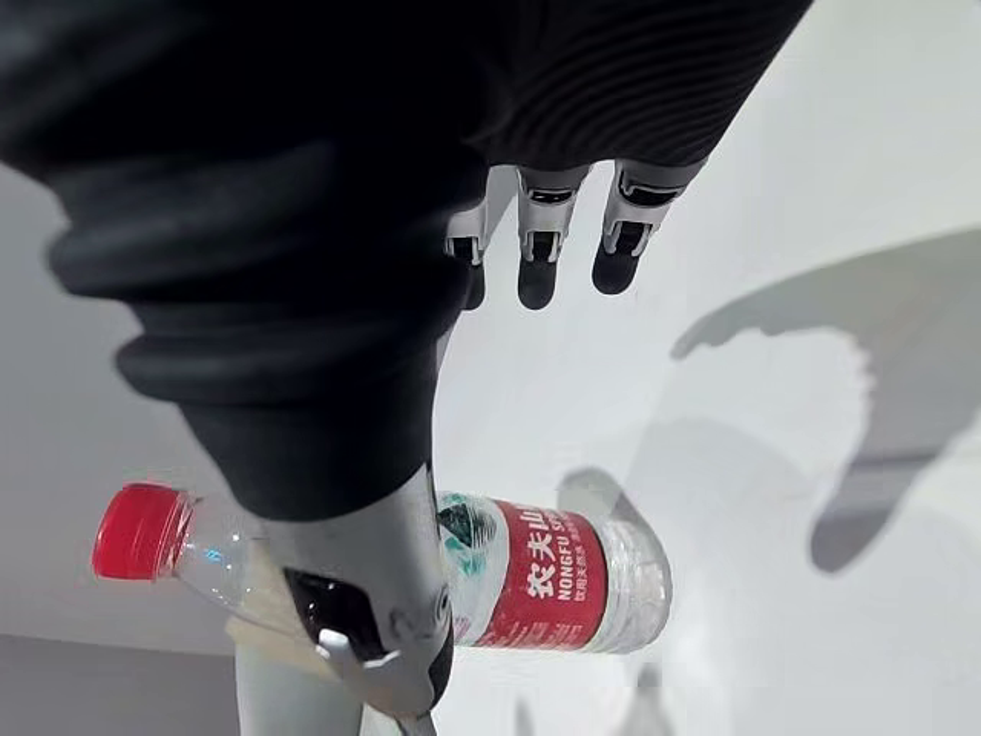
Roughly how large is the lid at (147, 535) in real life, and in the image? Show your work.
Physical size: about 2.7 cm
Edge pixels: (101, 521), (179, 545)
Size in the image = sqrt((179 - 101)^2 + (545 - 521)^2) = 82 px
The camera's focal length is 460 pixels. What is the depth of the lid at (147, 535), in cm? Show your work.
Distance from the camera = focal length * physical size / size in the image = 460 * 2.7 / 82 = 15.1 cm
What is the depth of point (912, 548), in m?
0.112
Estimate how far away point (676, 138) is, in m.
0.078
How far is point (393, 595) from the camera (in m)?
0.068
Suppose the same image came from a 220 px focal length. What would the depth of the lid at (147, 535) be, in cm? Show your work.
Distance from the camera = focal length * physical size / size in the image = 220 * 2.7 / 82 = 7.2 cm
